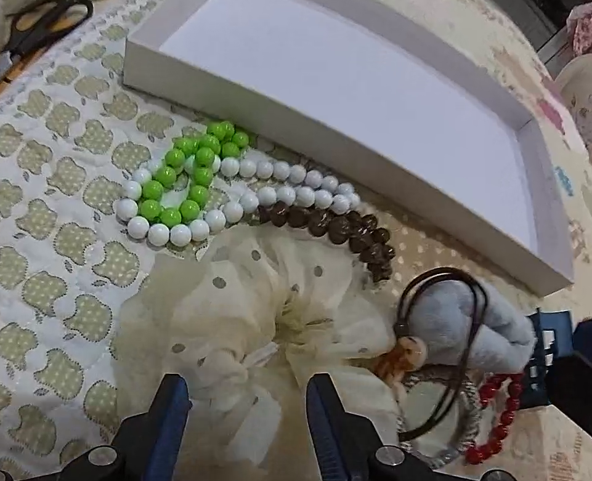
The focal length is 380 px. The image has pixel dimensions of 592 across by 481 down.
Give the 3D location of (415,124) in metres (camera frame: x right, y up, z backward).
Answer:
(0.092, 0.090, -0.271)

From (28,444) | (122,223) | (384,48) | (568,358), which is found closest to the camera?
(28,444)

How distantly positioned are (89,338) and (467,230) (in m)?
0.214

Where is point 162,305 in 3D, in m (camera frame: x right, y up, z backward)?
(-0.045, -0.022, -0.121)

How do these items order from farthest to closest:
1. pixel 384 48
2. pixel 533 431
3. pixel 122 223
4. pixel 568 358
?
pixel 384 48 → pixel 533 431 → pixel 568 358 → pixel 122 223

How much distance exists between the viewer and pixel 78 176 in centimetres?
15.6

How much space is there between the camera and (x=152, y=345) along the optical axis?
0.399 feet

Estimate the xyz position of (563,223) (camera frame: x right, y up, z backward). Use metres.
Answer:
(0.231, 0.022, -0.267)

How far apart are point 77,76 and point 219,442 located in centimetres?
20.1

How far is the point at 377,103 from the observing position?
26.3cm

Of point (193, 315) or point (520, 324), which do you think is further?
point (520, 324)

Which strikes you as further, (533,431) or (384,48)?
(384,48)

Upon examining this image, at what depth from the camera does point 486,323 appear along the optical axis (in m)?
0.162

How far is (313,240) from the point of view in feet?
0.556

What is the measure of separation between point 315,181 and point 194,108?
7.7 cm

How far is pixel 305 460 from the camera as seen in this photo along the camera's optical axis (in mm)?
118

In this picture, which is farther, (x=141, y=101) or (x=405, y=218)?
(x=405, y=218)

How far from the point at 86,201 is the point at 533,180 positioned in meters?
0.370

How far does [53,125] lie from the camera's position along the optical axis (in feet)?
0.524

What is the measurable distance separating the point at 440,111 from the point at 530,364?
0.211 meters

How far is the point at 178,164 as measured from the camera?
0.167 m

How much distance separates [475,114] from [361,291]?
261 mm

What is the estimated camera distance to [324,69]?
0.257 metres
